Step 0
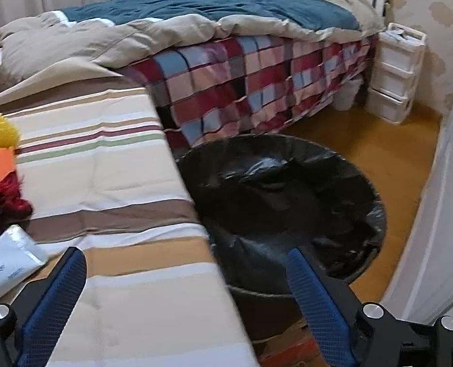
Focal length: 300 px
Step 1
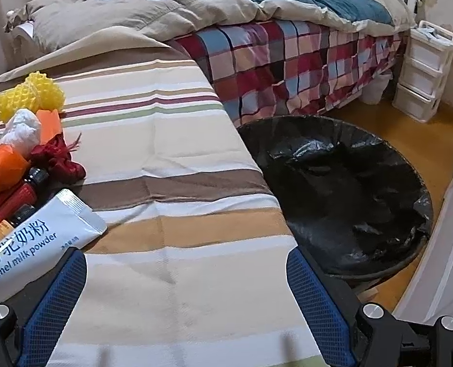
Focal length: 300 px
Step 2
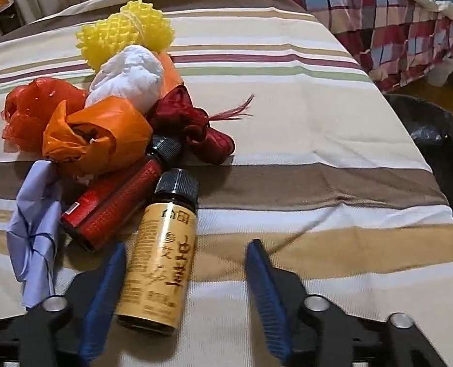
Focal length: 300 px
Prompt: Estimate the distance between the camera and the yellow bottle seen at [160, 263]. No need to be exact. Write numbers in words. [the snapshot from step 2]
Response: One hundred one millimetres.

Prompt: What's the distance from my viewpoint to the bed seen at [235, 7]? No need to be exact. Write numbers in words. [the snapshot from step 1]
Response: Five hundred eighty-two millimetres.

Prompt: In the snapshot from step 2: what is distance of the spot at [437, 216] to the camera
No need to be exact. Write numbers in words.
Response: One hundred thirty-nine millimetres.

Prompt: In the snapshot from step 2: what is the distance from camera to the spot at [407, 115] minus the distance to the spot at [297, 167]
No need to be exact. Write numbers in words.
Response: One hundred seventy-nine millimetres.

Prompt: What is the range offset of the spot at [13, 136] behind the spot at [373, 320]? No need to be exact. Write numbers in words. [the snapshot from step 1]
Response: One hundred fifteen millimetres.

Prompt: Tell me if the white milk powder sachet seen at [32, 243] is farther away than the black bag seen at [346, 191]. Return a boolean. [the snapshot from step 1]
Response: False

